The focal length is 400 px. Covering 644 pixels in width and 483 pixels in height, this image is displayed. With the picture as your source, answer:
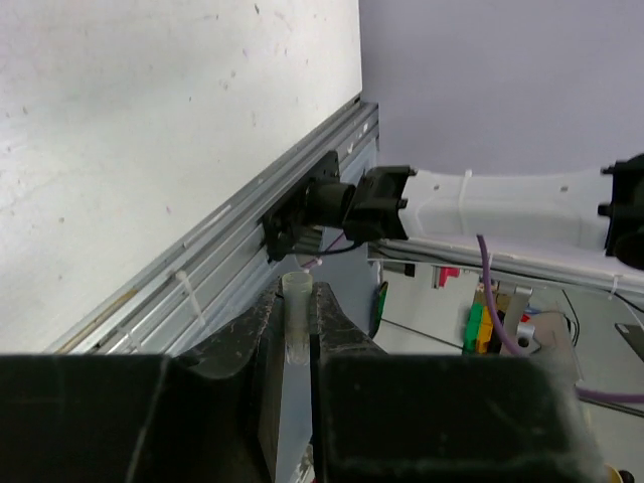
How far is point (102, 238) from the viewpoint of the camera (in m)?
0.275

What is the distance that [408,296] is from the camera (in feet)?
10.027

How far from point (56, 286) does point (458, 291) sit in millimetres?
3019

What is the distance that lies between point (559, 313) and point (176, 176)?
37.74 inches

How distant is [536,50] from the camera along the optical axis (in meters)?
0.569

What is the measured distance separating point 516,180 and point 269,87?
279mm

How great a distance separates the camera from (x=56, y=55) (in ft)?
0.743

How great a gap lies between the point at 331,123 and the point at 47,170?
0.428 m

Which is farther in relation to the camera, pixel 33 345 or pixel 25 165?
pixel 33 345

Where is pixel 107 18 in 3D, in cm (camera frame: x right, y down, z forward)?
(-13.2, -14.5, 24.9)

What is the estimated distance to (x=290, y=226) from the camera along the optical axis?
50.1 cm

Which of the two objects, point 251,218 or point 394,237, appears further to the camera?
point 394,237

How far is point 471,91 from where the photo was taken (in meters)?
0.641

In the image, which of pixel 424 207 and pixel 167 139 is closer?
pixel 167 139

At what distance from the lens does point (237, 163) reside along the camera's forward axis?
1.305 feet

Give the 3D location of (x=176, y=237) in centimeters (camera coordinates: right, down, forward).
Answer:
(-11.9, -0.6, 33.9)

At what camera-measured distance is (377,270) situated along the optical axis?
0.974m

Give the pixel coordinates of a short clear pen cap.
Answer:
(295, 307)
